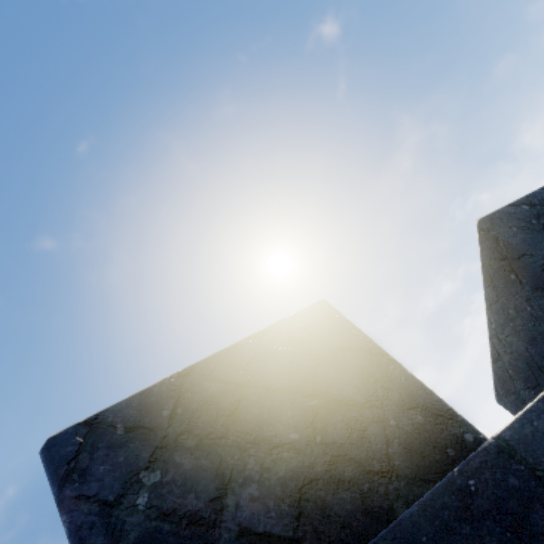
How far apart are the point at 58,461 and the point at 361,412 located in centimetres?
109

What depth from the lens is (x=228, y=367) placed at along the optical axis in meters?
1.98

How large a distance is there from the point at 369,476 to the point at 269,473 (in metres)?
0.33

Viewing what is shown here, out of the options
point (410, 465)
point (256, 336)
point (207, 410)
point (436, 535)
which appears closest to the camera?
point (436, 535)

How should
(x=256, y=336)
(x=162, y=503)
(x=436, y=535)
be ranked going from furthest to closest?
(x=256, y=336), (x=162, y=503), (x=436, y=535)

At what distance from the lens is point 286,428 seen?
177cm

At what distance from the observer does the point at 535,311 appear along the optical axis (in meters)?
2.81

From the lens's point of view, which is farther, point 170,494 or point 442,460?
point 442,460

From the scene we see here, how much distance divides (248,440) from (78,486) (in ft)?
1.91

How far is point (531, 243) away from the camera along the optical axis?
2.71 meters

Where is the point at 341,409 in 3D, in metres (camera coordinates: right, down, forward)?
(0.26, 0.52, 1.84)

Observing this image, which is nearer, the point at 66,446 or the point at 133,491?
the point at 133,491

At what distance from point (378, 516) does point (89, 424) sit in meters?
1.05

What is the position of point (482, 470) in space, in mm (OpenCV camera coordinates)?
(581, 548, 1374)

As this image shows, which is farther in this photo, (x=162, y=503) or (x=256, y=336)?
(x=256, y=336)

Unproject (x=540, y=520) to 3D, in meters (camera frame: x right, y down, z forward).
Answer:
(0.68, 0.63, 1.28)

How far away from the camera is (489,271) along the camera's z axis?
2.96 meters

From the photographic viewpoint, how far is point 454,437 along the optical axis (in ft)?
5.78

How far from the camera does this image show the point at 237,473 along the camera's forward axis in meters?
1.64

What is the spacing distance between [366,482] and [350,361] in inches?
19.8

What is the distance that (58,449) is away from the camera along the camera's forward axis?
169 centimetres

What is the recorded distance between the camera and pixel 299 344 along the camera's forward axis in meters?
2.09

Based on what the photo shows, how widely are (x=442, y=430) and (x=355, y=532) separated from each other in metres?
0.50
